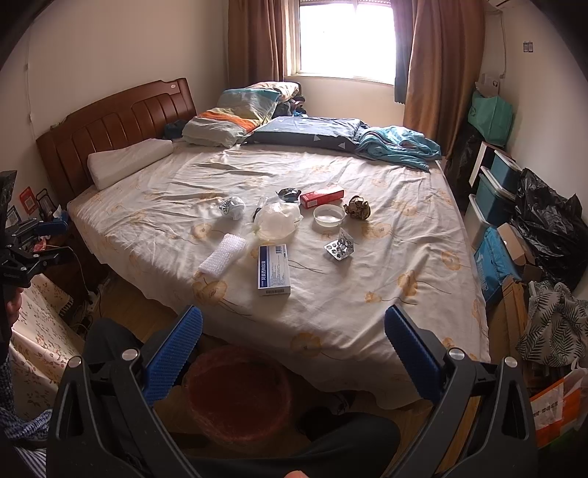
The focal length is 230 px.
- in the picture how much farther away point [457, 201] is than point [258, 377]
A) 40.5 inches
B) 23.9 inches
- A)
- what depth is point [151, 165] at
A) 46.5 inches
B) 72.5 inches
C) 29.8 inches
D) 19.1 inches
- A)
- What is the distance between point [283, 266] and point [462, 345], measured point to point?
A) 10.5 inches
B) 17.2 inches
- B)
- Say the depth of point [462, 345].
A) 13.2 inches
B) 23.7 inches
C) 42.7 inches
- A)
- closer one? point [134, 182] / point [283, 266]
A) point [283, 266]
B) point [134, 182]
- A)
- How far away from the viewer does point [395, 128] sit?
A) 45.6 inches
B) 97.0 inches
- A)
- how far point [395, 128] from point [258, 377]
A) 24.1 inches
B) 57.1 inches
C) 37.1 inches
D) 87.8 inches
- B)
